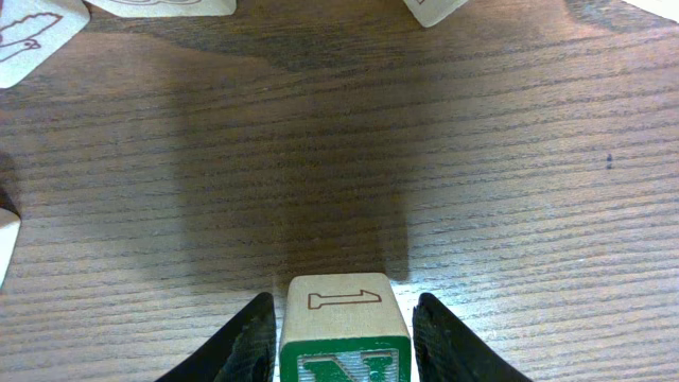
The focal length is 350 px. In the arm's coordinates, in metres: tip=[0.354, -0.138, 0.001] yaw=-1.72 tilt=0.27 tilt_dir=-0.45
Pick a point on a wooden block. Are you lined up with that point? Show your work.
Wooden block: pixel (11, 222)
Spot straight below the gripper: (338, 313)
Gap right in the image: about -0.088 m
Gap up in the image: about 0.024 m
Image right, in the arm's axes = (cos(yaw), sin(yaw)) = (cos(-1.72), sin(-1.72)) = (-0.149, -0.989)
Image up, in the arm's axes = (-sin(yaw), cos(yaw)) = (0.989, -0.149)
Move = gap right * image right + gap up * image up = -0.088 * (-0.149, -0.989) + 0.024 * (0.989, -0.149) = (0.037, 0.083) m
Goal = tip + move = (0.354, -0.138) + (0.037, 0.083) = (0.391, -0.055) m
Length of the move = sqrt(0.037^2 + 0.083^2) = 0.091 m
Lined up (within 0.02 m)? 0.091 >= 0.02, so no
